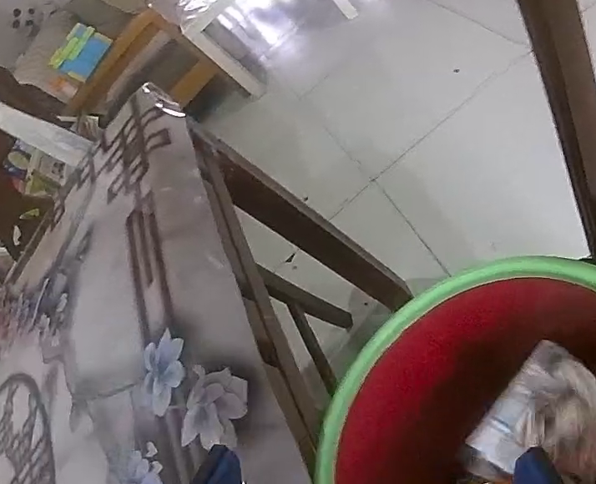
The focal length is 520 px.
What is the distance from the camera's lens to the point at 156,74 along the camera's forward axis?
6.866 ft

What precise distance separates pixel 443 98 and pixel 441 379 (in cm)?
117.3

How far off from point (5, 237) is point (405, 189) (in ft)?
3.119

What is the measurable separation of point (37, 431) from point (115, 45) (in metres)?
1.757

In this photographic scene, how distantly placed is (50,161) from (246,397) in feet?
5.411

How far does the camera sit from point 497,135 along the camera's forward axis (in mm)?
1202

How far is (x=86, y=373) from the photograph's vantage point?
1.456 ft

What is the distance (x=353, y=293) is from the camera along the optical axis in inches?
49.05

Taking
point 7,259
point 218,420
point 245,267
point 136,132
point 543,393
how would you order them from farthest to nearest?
point 7,259 → point 136,132 → point 245,267 → point 543,393 → point 218,420

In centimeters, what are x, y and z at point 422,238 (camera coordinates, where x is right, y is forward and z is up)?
(29.6, 120.5, 1.2)

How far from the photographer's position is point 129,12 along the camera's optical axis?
2.937m

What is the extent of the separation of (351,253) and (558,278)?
0.711 meters

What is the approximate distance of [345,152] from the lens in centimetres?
154.7

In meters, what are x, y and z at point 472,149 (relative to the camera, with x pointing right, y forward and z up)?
(0.431, 1.232, 0.243)

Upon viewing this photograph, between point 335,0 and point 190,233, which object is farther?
point 335,0

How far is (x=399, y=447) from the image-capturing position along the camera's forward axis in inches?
14.46

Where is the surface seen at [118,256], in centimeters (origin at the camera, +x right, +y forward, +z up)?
(-17.9, 49.1, -1.0)

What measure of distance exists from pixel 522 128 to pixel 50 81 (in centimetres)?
188.5

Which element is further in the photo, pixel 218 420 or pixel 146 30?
pixel 146 30

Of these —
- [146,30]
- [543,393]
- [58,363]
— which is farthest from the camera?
[146,30]

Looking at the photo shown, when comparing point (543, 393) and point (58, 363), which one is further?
point (58, 363)

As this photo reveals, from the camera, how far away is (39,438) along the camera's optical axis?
1.548ft

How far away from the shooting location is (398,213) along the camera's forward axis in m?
1.290
